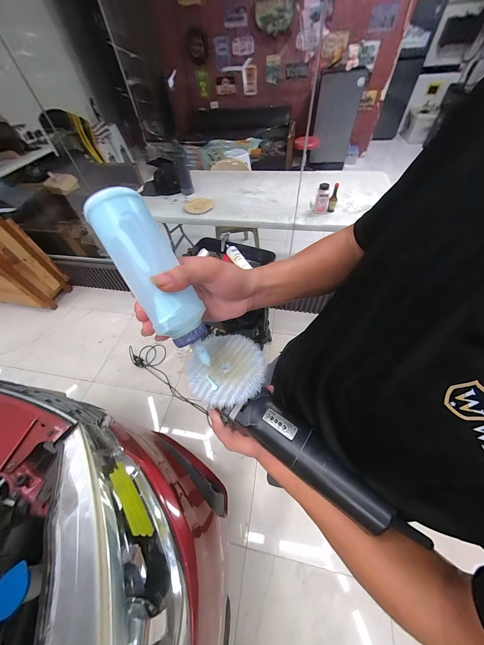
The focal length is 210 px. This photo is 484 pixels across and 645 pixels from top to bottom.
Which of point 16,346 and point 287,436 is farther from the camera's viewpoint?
point 16,346

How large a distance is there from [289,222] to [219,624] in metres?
1.86

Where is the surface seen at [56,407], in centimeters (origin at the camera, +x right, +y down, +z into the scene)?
(-53.9, 24.6, 62.0)

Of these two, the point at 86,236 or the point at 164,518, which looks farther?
the point at 86,236

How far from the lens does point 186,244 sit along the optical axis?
2.18 metres

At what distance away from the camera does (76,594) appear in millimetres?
364

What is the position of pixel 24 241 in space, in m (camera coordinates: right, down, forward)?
(-1.731, -0.649, 1.700)

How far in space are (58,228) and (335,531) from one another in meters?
2.77

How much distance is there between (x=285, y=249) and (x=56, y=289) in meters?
2.29

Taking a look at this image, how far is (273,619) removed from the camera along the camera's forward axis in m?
0.86

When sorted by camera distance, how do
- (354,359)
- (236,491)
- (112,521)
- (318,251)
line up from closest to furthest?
(354,359)
(318,251)
(112,521)
(236,491)

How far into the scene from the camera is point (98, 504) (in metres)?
0.46

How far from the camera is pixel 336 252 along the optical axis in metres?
0.35

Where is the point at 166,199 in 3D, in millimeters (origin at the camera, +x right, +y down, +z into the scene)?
(-561, -920, 1590)

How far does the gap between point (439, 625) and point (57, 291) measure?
8.608ft

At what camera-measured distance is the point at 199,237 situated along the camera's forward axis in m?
2.66

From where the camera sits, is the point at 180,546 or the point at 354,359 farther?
the point at 180,546

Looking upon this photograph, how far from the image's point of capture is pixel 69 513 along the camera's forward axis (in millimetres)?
438

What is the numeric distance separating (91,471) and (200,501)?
0.42m

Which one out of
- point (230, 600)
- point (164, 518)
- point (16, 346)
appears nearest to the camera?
point (164, 518)

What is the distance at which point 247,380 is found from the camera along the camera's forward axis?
0.27 metres

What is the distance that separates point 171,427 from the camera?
1.31 metres

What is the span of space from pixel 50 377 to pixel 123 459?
4.993 ft
